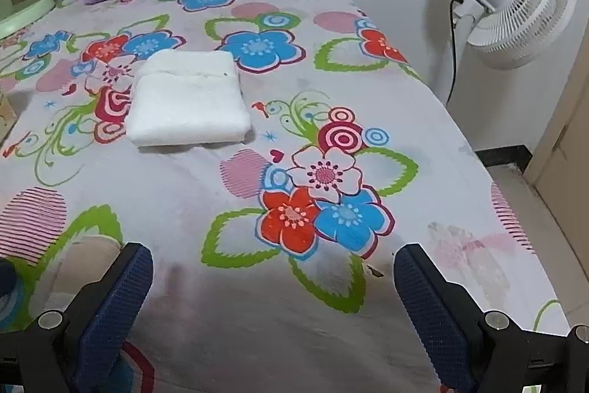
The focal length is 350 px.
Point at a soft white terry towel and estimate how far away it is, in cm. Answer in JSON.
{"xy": [188, 100], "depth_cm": 20.2}
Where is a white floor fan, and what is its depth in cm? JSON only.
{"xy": [518, 8], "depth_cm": 46.3}
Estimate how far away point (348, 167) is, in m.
0.191
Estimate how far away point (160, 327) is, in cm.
12.7
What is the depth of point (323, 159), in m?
0.196
